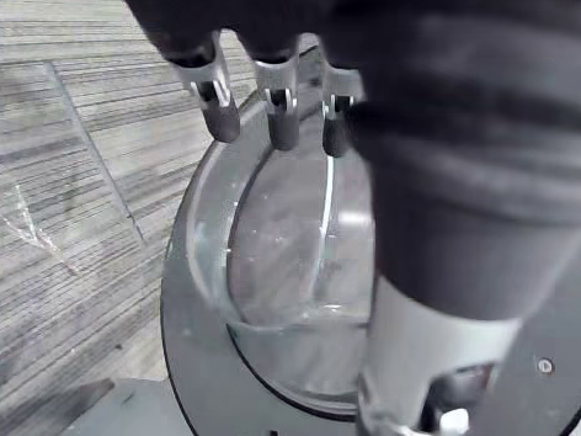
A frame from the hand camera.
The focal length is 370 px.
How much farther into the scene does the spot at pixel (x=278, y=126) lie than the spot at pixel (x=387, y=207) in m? approximately 0.13 metres
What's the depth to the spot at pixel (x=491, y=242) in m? approximately 0.06 metres
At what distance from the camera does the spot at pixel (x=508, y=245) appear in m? approximately 0.06 metres
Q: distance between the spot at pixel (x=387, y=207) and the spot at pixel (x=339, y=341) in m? approximately 0.19 metres
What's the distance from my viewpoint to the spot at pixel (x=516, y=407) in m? approximately 0.18 metres
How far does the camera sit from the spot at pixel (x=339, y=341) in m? approximately 0.24 metres
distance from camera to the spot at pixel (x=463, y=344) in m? approximately 0.07 metres
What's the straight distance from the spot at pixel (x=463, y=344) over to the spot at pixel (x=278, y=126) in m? approximately 0.15 metres
